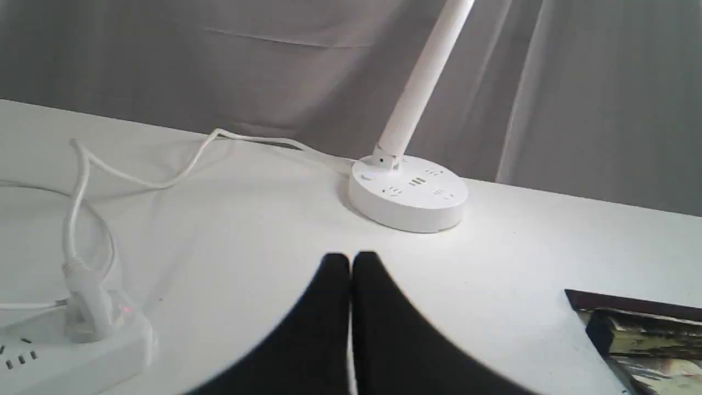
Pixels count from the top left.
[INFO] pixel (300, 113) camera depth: 1.551 m
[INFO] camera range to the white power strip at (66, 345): 0.306 m
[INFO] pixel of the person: person not visible
